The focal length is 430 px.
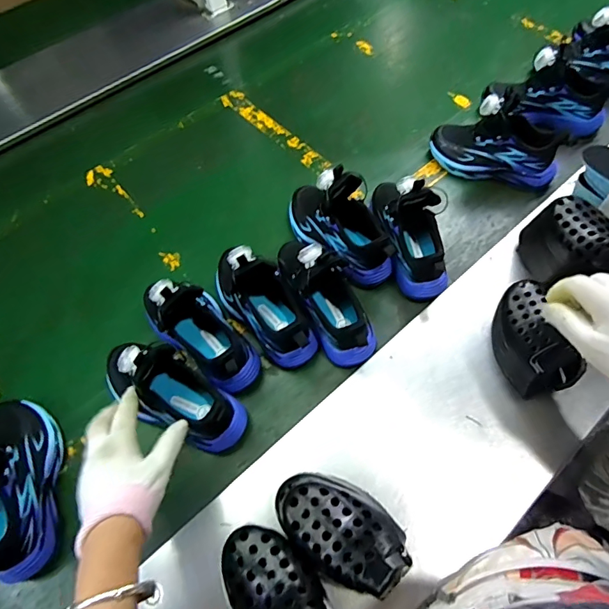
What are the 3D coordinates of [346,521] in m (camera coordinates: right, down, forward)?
(0.040, 0.205, 0.406)

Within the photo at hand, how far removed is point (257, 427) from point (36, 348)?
0.340 meters

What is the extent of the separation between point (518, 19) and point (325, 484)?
1.019 meters

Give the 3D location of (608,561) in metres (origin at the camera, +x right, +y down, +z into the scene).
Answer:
(0.297, 0.251, 0.406)

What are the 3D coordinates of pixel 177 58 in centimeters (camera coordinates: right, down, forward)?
(-28.3, -55.4, 99.2)

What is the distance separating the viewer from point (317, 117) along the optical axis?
2.741 feet

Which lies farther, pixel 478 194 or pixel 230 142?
pixel 230 142

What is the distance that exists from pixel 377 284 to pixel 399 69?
1.742 feet

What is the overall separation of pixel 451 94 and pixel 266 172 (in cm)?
39.1

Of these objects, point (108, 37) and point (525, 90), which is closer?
point (525, 90)

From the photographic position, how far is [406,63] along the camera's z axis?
87.8 centimetres

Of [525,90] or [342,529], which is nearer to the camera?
[342,529]

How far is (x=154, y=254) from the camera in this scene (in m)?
0.694

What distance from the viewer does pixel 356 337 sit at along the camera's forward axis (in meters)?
0.497

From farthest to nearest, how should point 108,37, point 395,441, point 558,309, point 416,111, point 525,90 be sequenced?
point 108,37 → point 416,111 → point 525,90 → point 395,441 → point 558,309

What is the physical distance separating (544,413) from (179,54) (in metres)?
1.028

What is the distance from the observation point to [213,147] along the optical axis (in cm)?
81.0

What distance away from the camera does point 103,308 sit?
2.119ft

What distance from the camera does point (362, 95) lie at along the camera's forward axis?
0.853m

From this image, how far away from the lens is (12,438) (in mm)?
522

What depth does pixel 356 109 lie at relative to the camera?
838mm

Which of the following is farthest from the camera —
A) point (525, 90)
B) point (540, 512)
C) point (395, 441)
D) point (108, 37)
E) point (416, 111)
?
point (108, 37)

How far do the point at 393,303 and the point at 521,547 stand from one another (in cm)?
32.1
